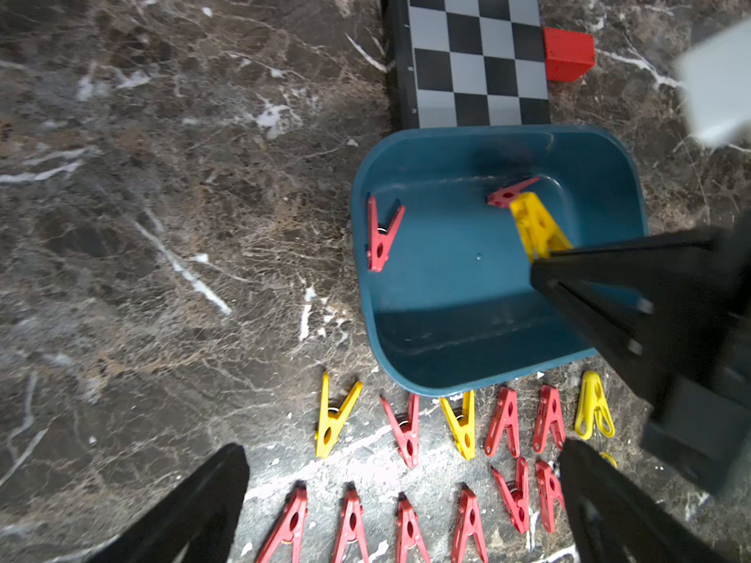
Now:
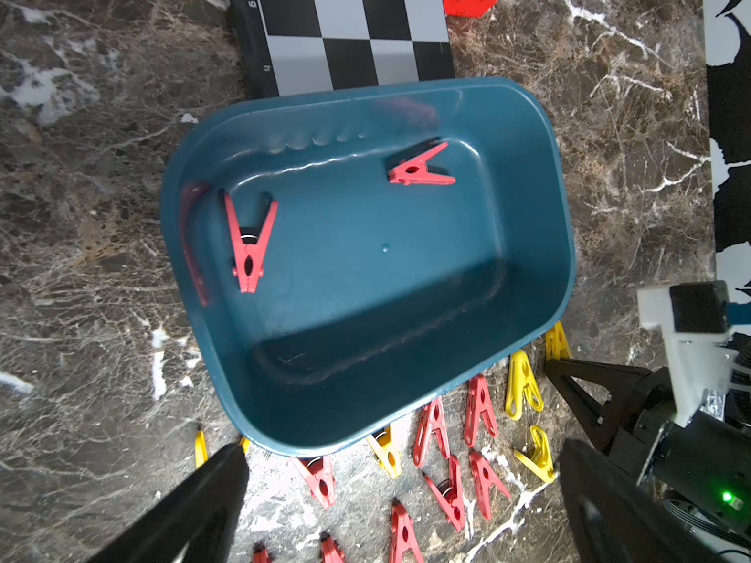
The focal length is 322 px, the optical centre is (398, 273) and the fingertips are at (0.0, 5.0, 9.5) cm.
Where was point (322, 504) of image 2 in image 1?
[406, 463]
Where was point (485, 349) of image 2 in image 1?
[558, 350]
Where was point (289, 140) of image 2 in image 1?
[421, 162]
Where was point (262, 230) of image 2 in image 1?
[391, 226]
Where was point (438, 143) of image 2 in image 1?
[530, 177]
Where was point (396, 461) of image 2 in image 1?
[471, 444]
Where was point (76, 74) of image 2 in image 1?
[292, 109]
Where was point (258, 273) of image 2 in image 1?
[385, 258]
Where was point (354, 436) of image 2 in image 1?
[447, 391]
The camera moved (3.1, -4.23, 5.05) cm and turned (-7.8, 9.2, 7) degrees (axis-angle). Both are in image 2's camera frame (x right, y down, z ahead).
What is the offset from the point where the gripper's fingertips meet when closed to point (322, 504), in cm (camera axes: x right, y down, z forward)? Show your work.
Match in image 1: (406, 463)
Lens distortion: small
Corrected for the turn = (406, 463) rotated by (7.8, -9.2, -7) degrees = (374, 409)
Shift in y = 409 - 504 = -95 px
Pixels from centre = 409 - 273 = 136 px
Depth = (focal length * move down - pixels from centre * move ahead) / shift = (322 * (-4.23) - 136 * 5.05) / (-95) = (-1362.06 - 686.8) / (-95) = -2048.86 / (-95) = 21.6 cm
Right of the camera: about -5.1 cm
Down from the camera: about 14.5 cm
Offset = (right, down, depth) - fingertips = (-5.1, 14.5, 21.6) - (0.0, 5.0, 9.5) = (-5.1, 9.5, 12.1) cm
If I closed now, would that point be between the fingertips? no
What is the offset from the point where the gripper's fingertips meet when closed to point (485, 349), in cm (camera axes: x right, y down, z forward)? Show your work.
Match in image 1: (558, 350)
Lens distortion: small
Corrected for the turn = (558, 350) rotated by (7.8, -9.2, -7) degrees = (500, 286)
Shift in y = 286 - 349 = -63 px
Pixels from centre = 286 - 273 = 13 px
Depth = (focal length * move down - pixels from centre * move ahead) / shift = (322 * (-4.23) - 13 * 5.05) / (-63) = (-1362.06 - 65.65) / (-63) = -1427.71 / (-63) = 22.7 cm
Right of the camera: about 6.1 cm
Down from the camera: about 5.0 cm
Offset = (right, down, depth) - fingertips = (6.1, 5.0, 22.7) - (0.0, 5.0, 9.5) = (6.1, 0.0, 13.2) cm
If I closed now, would that point be between the fingertips? no
